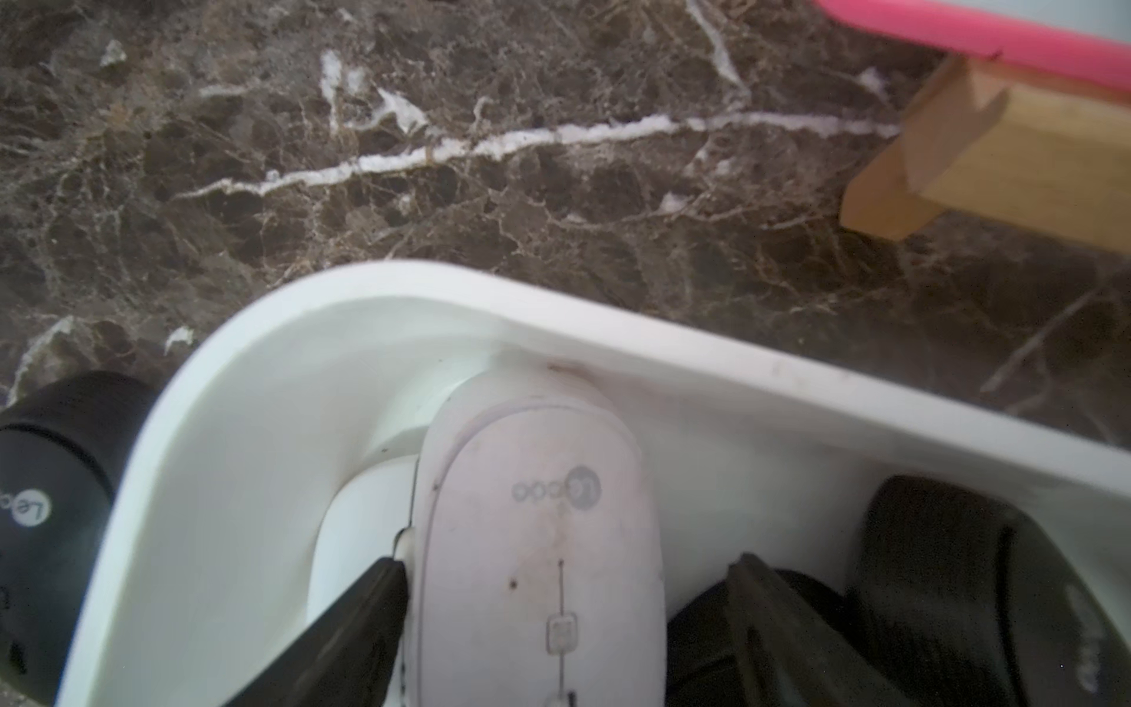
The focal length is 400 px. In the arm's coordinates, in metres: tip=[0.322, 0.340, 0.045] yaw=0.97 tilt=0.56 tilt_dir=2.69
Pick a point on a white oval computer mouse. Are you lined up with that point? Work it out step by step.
White oval computer mouse: pixel (538, 520)
Spot straight below the gripper: (563, 581)
Offset right in the picture: about -0.004 m
Offset up in the picture: about 0.019 m
Picture right, in the arm's axes = (cos(yaw), sin(yaw)) = (cos(0.97), sin(0.97)) = (0.565, 0.825)
Picture up, in the arm's axes = (-sin(yaw), cos(yaw)) = (-0.825, 0.565)
Move = offset right * picture right + offset up * picture up = -0.004 * (0.565, 0.825) + 0.019 * (-0.825, 0.565) = (-0.018, 0.007) m
New position = tip + move = (0.322, 0.340) + (-0.018, 0.007) = (0.304, 0.347) m
Distance to move = sqrt((-0.018)^2 + 0.007^2) = 0.019 m
Lined up (within 0.02 m)? 0.019 < 0.02, so yes
